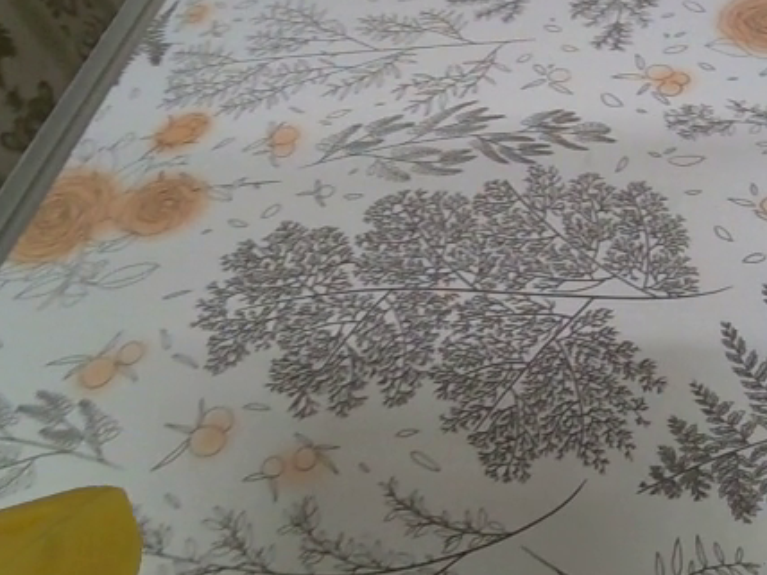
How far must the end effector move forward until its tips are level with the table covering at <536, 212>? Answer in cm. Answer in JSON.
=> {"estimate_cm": 14.3}
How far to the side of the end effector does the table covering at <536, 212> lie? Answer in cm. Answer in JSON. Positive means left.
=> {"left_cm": -2.0}
